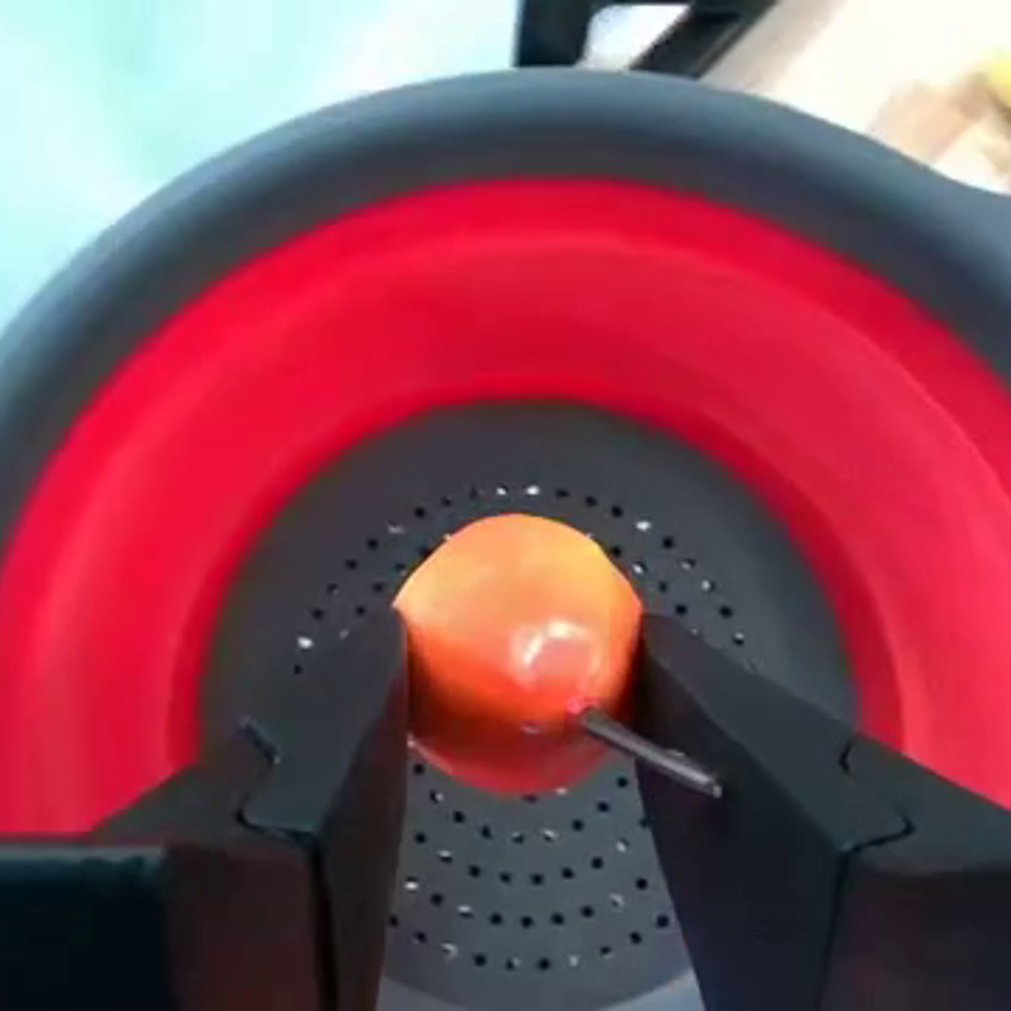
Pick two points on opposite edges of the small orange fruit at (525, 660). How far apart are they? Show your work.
True size ≈ 3.1 cm
Edges: (506, 516), (543, 792)
Size in pixels = √((543 - 506)² + (792 - 516)²) = 278 px
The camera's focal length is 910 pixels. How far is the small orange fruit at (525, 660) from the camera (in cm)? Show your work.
Distance = focal length × true size / size in pixels = 910 × 3.1 / 278 = 10.1 cm
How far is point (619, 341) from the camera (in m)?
0.175
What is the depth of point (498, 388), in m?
0.189
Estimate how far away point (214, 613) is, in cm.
18.7
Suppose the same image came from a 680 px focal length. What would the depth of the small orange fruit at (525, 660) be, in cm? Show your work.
Distance = focal length × true size / size in pixels = 680 × 3.1 / 278 = 7.6 cm
